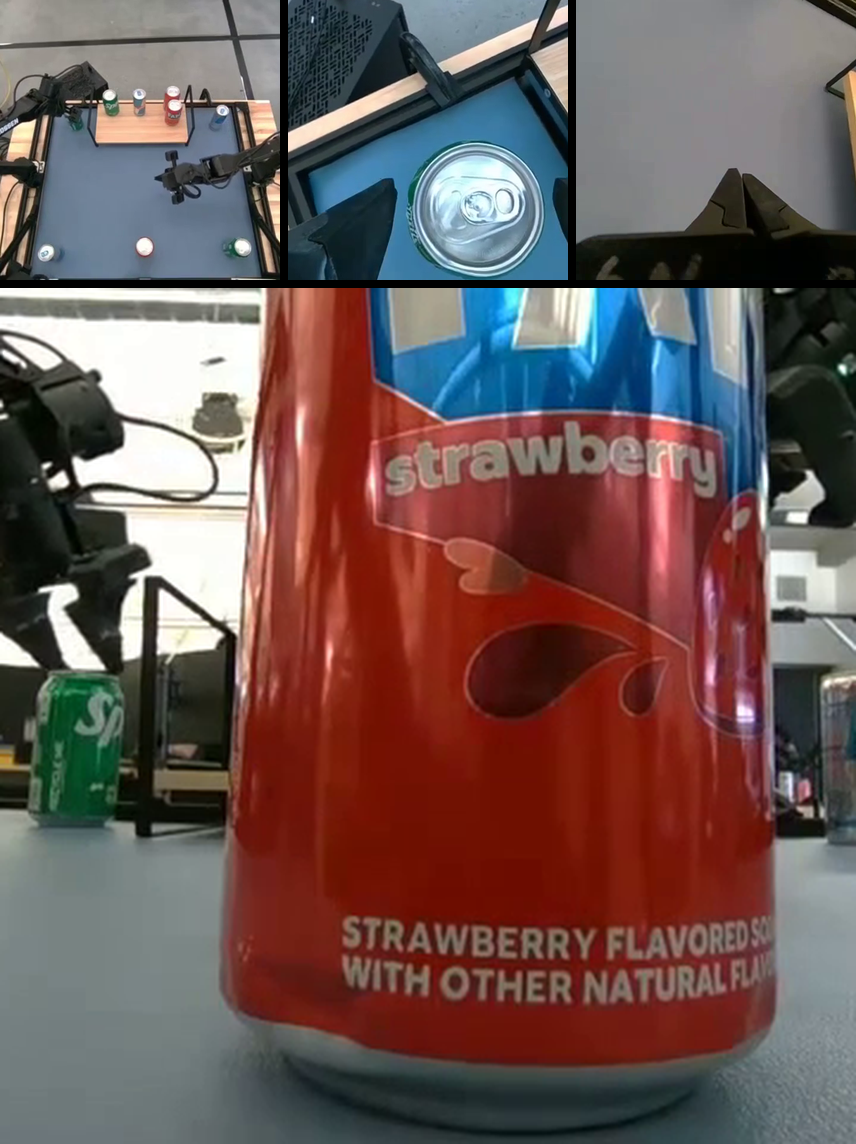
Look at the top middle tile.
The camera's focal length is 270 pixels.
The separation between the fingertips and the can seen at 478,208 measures 7mm.
